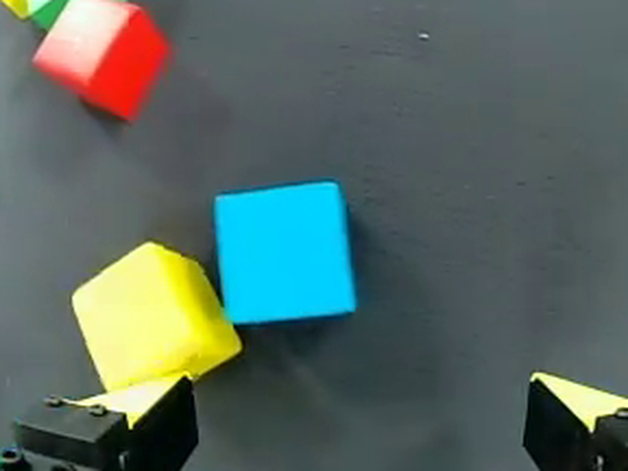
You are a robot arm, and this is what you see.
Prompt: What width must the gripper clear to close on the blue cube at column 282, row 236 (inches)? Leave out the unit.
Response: 1.2

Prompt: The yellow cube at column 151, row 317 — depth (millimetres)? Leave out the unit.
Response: 103

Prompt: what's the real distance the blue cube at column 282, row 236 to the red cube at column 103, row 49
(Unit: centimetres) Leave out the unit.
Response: 8.0

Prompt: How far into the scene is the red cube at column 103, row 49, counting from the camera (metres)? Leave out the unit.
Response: 0.115

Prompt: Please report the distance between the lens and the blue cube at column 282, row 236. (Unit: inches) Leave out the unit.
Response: 4.1

